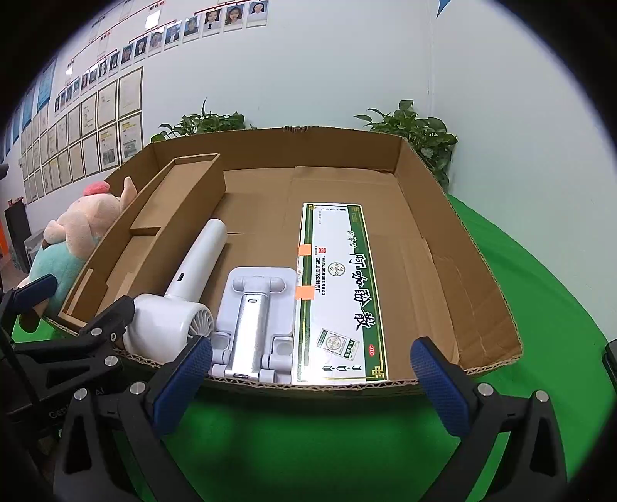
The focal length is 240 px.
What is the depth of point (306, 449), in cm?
12.1
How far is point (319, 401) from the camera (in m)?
0.151
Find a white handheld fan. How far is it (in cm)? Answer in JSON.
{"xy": [185, 293], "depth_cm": 16.6}
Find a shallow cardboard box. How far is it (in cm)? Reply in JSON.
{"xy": [481, 270], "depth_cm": 15.3}
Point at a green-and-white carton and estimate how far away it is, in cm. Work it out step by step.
Location: (339, 285)
Endpoints: (296, 293), (377, 294)
Apparent size = sqrt((377 - 296)^2 + (294 - 293)^2) = 81 px
Real size ≈ 5.9 cm
Distance = focal length * real size / apparent size = 240 * 5.9 / 81 = 17.5 cm
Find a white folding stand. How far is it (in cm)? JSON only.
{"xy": [254, 309], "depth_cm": 17.6}
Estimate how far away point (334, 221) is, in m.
0.219
